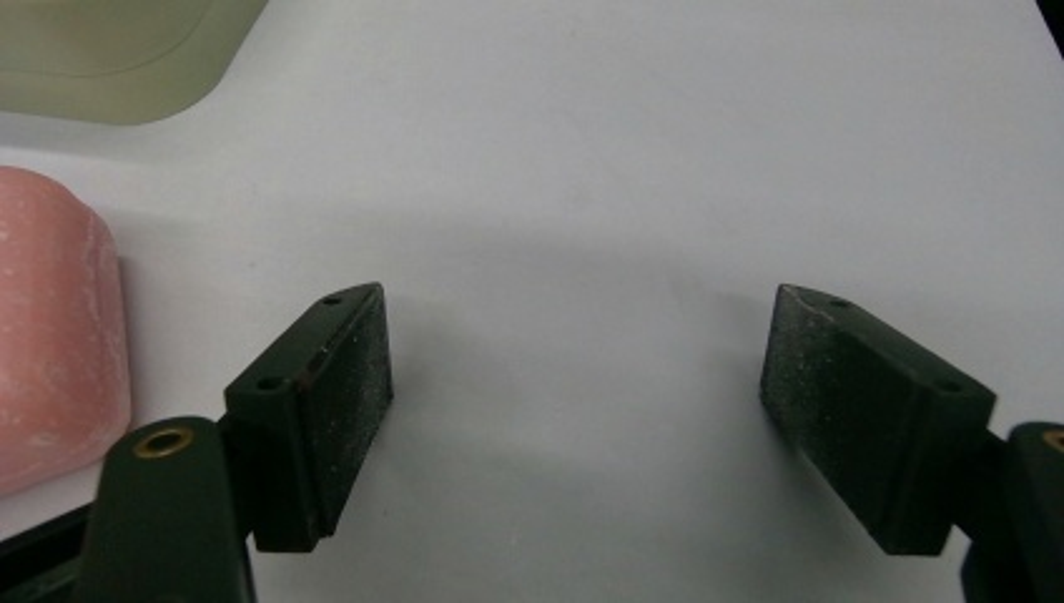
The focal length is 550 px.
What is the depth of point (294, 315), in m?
0.111
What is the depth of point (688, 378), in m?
0.106
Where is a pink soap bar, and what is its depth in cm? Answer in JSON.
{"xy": [63, 368], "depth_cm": 8.3}
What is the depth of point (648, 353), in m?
0.108
